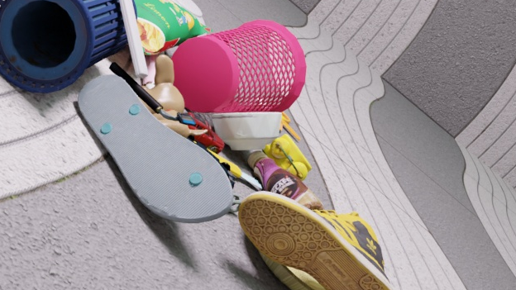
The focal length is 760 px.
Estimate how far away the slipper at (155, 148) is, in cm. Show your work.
Edges: (78, 94), (222, 216)
True size across the line of sight ≈ 23.6 cm
Size in the image = √((222 − 78)² + (216 − 94)²) = 189 px
Depth = focal length × true size ÷ size in the image = 760 × 23.6 ÷ 189 = 94.9 cm
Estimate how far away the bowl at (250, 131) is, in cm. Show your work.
Edges: (213, 127), (281, 126)
True size across the line of sight ≈ 11.3 cm
Size in the image = √((281 − 213)² + (127 − 126)²) = 68 px
Depth = focal length × true size ÷ size in the image = 760 × 11.3 ÷ 68 = 126.3 cm
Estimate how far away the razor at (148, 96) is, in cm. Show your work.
Edges: (109, 66), (194, 126)
True size across the line of sight ≈ 13.7 cm
Size in the image = √((194 − 109)² + (126 − 66)²) = 104 px
Depth = focal length × true size ÷ size in the image = 760 × 13.7 ÷ 104 = 100.1 cm
